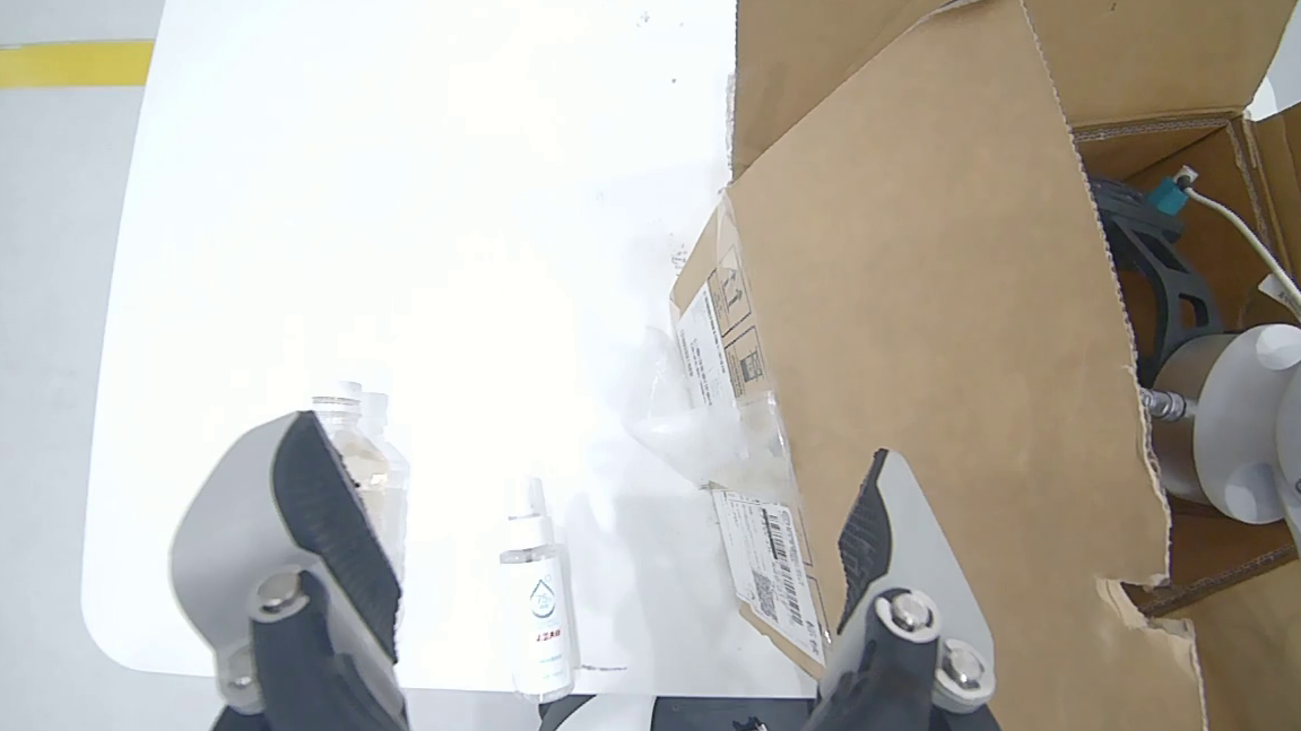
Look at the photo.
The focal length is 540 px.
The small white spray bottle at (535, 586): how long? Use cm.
14 centimetres
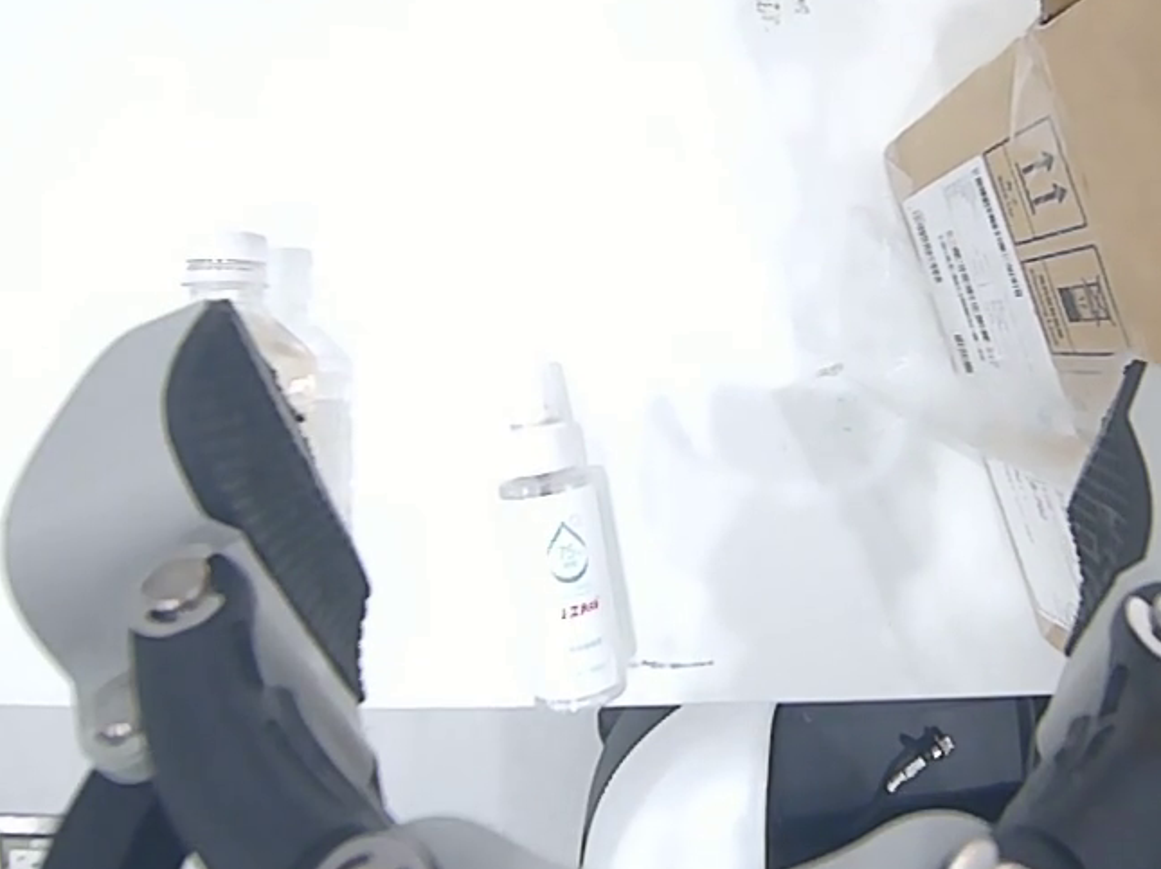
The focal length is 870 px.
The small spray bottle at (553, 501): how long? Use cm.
13 centimetres
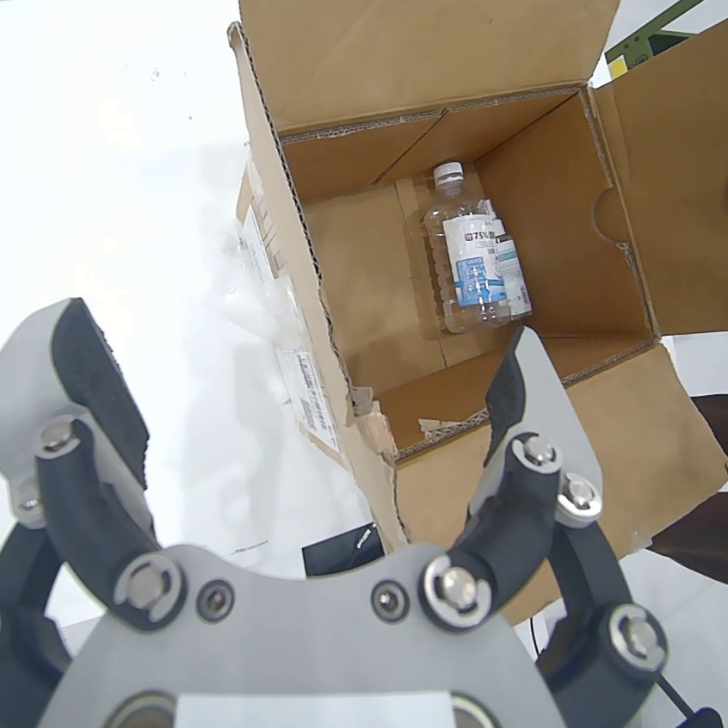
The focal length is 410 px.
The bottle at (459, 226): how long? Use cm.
18 centimetres
